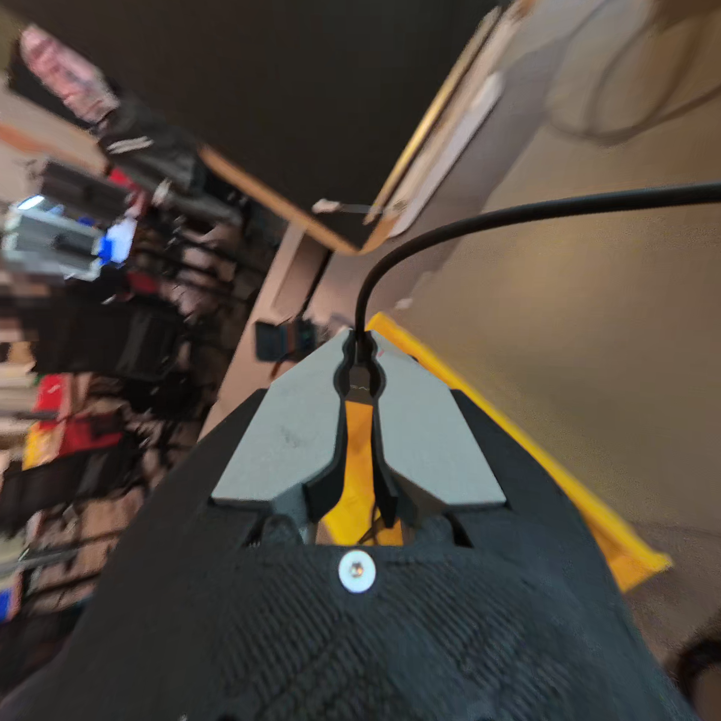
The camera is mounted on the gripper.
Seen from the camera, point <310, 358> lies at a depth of 110 mm.
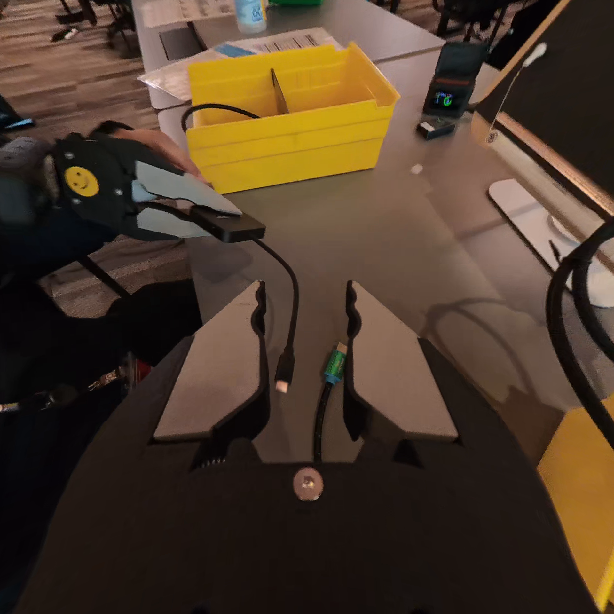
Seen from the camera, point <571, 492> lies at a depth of 166 mm.
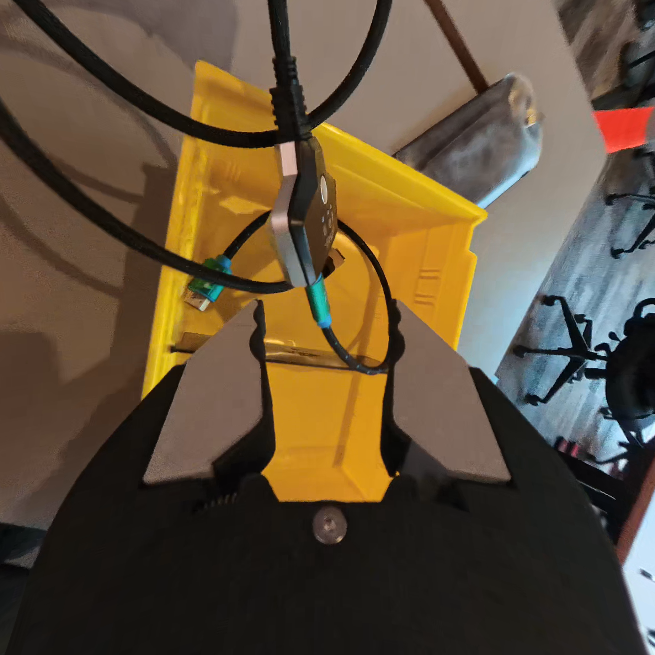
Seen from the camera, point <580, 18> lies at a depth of 1509 mm.
